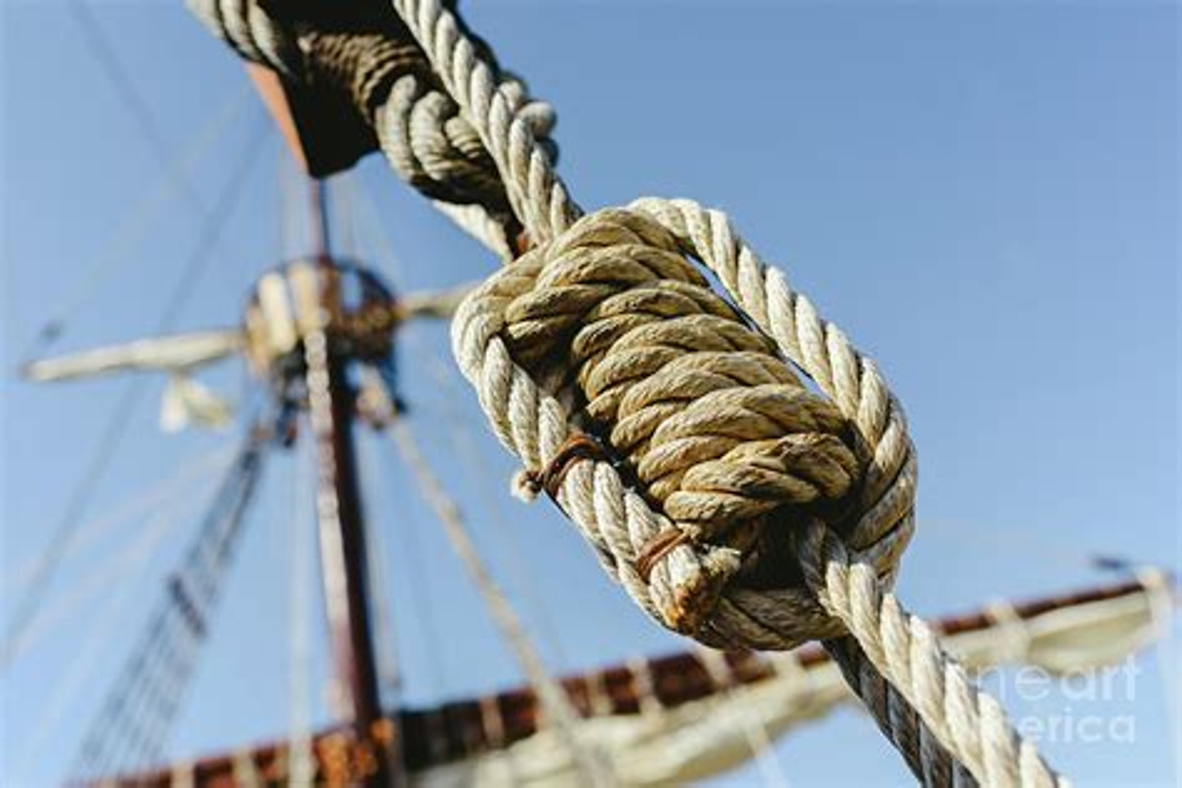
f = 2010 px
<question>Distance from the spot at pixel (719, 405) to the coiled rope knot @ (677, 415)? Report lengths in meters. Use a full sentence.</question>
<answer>The straight-line distance between the coiled rope knot @ (677, 415) and the spot at pixel (719, 405) is 0.023 m.</answer>
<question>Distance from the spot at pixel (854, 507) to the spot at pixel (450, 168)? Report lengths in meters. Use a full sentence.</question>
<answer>The straight-line distance between the spot at pixel (450, 168) and the spot at pixel (854, 507) is 0.361 m.</answer>
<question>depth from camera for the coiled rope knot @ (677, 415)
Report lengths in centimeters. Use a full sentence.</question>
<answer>From the viewpoint of this photo, the coiled rope knot @ (677, 415) is 103.7 cm away.</answer>
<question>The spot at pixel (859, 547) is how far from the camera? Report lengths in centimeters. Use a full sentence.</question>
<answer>The camera is separated from the spot at pixel (859, 547) by 102.1 cm.</answer>
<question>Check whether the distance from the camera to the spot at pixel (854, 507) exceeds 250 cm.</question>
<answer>nope</answer>
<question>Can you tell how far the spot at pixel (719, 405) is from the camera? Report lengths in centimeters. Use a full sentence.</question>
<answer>The range from the camera to the spot at pixel (719, 405) is 103.0 cm.</answer>
